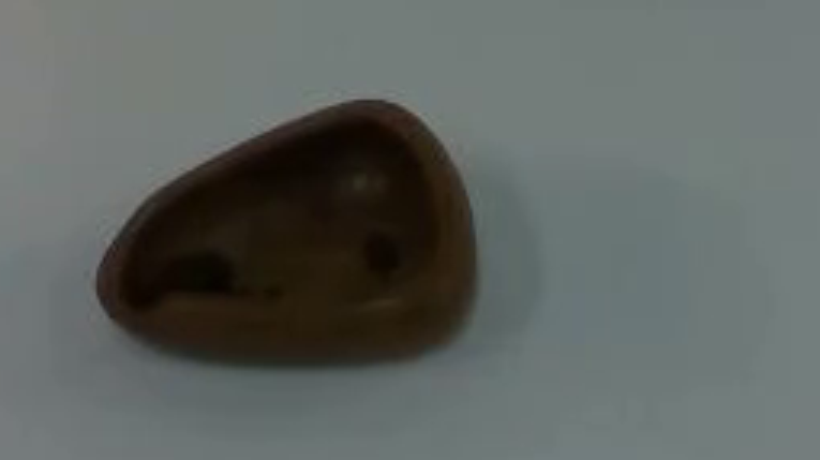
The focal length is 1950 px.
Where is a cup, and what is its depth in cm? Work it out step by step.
Pixel: (294, 239)
Opposite edges: (120, 233), (474, 233)
Size in the image = 474 − 120 = 354 px
Real size ≈ 9.0 cm
Distance from the camera = focal length × real size ÷ size in the image = 1950 × 9.0 ÷ 354 = 49.6 cm
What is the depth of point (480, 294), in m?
0.499
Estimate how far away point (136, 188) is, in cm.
53.1
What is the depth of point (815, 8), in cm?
56.1
